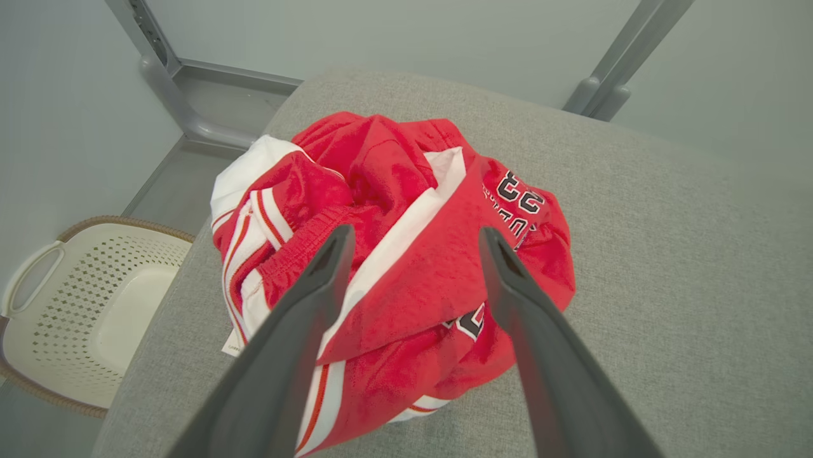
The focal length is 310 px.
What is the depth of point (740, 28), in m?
0.485
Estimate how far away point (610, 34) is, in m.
0.548
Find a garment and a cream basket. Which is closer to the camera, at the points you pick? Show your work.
Garment: at (413, 280), depth ≈ 16.7 cm
Cream basket: at (83, 274), depth ≈ 49.1 cm
Compare the depths: 16.7 < 49.1
Closer: garment
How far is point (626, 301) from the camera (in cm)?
25.6
